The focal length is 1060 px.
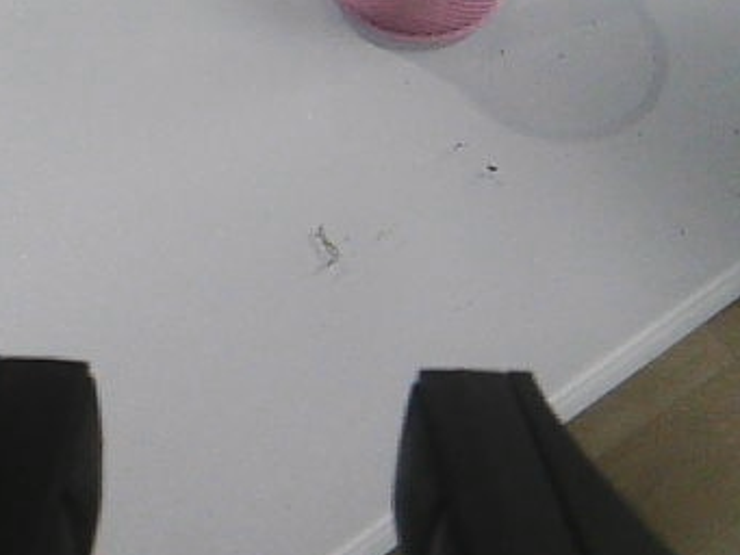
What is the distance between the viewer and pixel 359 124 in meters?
0.431

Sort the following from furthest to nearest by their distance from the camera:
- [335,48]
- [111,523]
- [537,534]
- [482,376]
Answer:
[335,48], [111,523], [482,376], [537,534]

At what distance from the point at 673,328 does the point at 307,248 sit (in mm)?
137

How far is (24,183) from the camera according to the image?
40.6cm

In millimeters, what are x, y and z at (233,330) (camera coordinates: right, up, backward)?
(-50, -20, -389)

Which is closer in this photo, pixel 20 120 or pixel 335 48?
pixel 20 120

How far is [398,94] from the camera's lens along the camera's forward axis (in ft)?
1.439

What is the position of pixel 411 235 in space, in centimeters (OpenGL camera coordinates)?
(1.6, 1.6, -41.2)

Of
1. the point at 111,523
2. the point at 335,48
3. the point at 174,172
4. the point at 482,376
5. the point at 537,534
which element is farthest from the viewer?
the point at 335,48

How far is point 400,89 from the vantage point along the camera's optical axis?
439 millimetres

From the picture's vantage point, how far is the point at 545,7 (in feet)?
1.521

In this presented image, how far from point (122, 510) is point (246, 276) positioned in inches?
3.75

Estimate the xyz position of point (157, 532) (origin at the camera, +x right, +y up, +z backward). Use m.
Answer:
(-0.071, -0.085, -0.358)

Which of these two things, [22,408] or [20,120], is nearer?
[22,408]

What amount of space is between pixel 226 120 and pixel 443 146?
0.088 meters

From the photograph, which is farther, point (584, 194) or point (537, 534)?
point (584, 194)

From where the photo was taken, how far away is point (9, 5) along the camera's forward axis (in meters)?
0.440

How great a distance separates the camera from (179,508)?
1.185 feet

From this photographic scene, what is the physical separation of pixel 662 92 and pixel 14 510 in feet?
1.319

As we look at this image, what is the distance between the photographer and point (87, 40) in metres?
0.436

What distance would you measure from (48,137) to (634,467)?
0.912 metres

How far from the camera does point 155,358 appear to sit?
382 millimetres

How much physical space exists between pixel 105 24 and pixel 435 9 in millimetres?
140
